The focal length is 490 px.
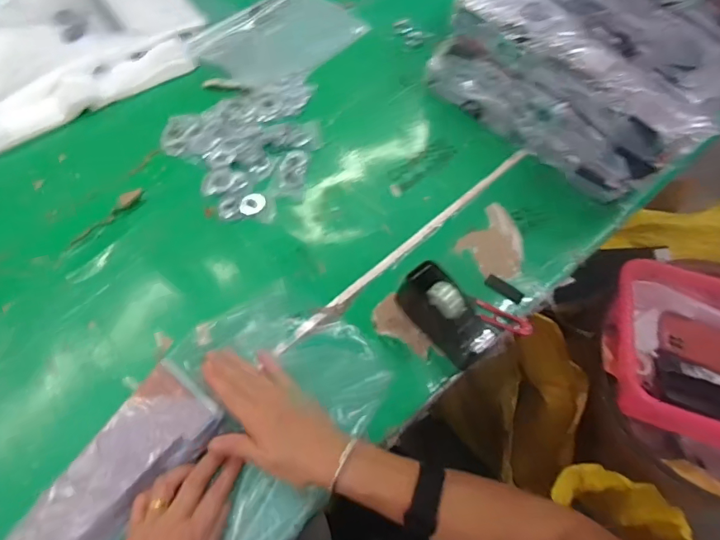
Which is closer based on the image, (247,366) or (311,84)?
(247,366)

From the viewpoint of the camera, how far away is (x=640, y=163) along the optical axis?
0.568 m

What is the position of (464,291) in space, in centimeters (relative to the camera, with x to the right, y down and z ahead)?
(12.4, 2.6, 59.6)

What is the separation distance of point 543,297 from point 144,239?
1.614 feet

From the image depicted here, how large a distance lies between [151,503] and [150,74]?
22.30 inches

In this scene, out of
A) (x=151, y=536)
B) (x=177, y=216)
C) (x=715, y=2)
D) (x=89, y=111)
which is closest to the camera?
(x=151, y=536)

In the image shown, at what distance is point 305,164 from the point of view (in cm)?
65.2

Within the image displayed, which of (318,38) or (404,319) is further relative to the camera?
(318,38)

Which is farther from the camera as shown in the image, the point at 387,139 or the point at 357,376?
the point at 387,139

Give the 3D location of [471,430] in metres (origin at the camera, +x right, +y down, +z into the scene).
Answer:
(0.198, 0.291, 0.892)

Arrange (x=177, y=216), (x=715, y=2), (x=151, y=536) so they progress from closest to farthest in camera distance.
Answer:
(x=151, y=536), (x=715, y=2), (x=177, y=216)

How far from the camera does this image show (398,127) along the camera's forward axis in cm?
69.4

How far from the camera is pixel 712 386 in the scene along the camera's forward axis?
0.719 meters

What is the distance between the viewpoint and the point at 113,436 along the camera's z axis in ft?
1.497

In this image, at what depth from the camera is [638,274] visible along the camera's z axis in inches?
29.56

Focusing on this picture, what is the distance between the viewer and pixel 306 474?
1.482 feet

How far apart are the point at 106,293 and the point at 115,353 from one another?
7.6 centimetres

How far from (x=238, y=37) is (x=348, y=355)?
506mm

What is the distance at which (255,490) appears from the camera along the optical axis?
47.8 centimetres

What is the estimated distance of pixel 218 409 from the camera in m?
0.479

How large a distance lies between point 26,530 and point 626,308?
0.752 metres

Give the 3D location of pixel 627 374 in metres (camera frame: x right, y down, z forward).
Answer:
(0.347, 0.137, 0.658)

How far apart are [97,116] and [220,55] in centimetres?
19.7
